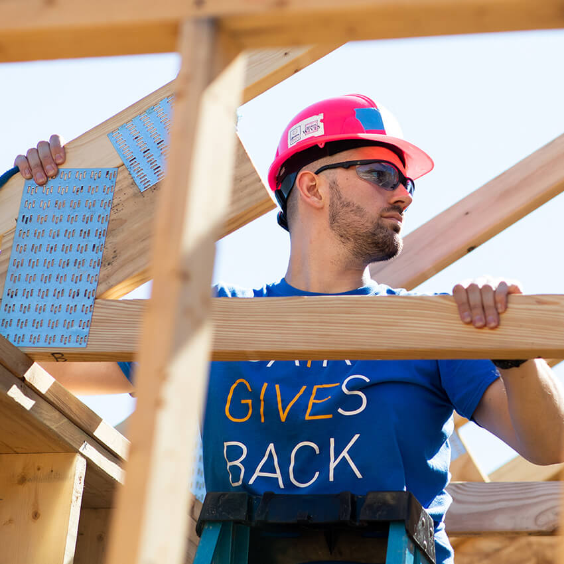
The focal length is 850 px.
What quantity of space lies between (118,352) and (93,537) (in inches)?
36.6

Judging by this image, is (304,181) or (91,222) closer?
(91,222)

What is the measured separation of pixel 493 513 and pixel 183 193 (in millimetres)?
2929

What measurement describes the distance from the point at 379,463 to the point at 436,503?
237mm

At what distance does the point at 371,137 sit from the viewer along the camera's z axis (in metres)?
3.08

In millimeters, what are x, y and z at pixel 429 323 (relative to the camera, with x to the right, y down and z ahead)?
(333, 94, 1914)

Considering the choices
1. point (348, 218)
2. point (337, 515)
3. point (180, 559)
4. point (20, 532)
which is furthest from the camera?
point (348, 218)

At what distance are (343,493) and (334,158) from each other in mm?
1478

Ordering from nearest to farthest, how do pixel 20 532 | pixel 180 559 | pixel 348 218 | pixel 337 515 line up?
1. pixel 180 559
2. pixel 337 515
3. pixel 20 532
4. pixel 348 218

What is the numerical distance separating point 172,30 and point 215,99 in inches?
6.4

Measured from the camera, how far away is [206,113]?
3.79 ft

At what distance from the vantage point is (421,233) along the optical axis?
3.83 m

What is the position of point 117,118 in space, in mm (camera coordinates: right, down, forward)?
(-505, -501, 2598)

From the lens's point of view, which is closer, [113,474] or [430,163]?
[113,474]

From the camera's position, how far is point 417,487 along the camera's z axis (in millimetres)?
2381

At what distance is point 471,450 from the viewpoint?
481cm

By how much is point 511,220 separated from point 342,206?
110 centimetres

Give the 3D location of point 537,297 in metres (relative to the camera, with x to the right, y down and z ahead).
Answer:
(0.57, 0.03, 1.90)

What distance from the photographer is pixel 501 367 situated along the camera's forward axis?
2.16 meters

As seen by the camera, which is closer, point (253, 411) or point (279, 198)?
point (253, 411)

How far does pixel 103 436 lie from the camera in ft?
8.25

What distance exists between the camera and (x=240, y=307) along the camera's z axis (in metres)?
2.03

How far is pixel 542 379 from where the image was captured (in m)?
2.22
